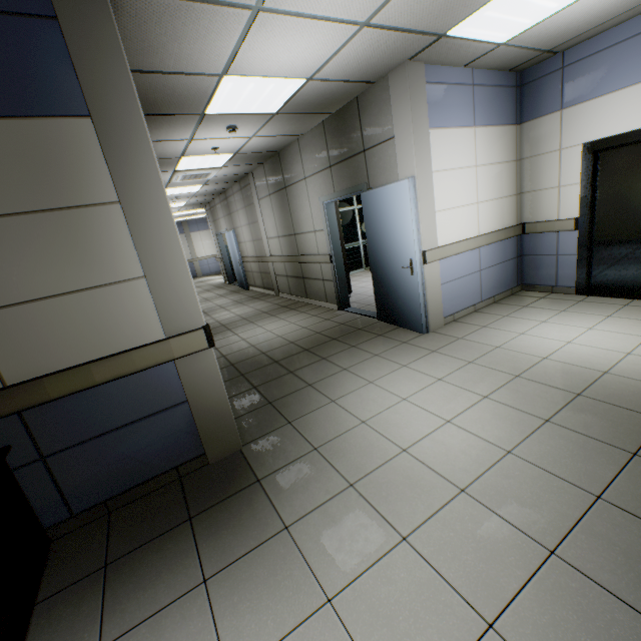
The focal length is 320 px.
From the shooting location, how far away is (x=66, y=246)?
201 centimetres

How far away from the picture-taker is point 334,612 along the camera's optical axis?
4.93ft

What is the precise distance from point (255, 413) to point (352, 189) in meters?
3.68

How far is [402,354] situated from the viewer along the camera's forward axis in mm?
4035

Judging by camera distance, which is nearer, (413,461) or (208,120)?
(413,461)

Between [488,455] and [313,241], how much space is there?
5245 millimetres

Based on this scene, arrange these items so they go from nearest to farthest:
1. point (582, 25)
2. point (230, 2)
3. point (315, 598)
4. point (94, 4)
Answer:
point (315, 598), point (94, 4), point (230, 2), point (582, 25)

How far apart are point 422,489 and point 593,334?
3038 millimetres

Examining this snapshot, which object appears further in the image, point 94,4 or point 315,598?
point 94,4

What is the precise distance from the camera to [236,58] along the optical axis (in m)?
2.93

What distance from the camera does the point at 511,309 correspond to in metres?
4.80

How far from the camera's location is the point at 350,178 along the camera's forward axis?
5.08 metres

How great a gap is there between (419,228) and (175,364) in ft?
10.5

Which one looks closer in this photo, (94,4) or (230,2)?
(94,4)

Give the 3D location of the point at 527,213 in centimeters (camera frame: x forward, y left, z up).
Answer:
(517, -333, 172)

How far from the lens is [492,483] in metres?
2.01

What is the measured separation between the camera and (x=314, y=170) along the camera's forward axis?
230 inches

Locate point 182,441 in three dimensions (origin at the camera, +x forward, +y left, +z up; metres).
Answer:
(2.57, 1.10, -0.97)

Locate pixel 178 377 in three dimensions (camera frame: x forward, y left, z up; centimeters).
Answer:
(247, 109, -44)

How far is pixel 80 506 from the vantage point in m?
2.28

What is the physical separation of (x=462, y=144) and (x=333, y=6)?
2.60m

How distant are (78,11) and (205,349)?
2162 millimetres

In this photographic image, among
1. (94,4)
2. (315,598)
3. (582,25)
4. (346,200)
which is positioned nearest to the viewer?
(315,598)
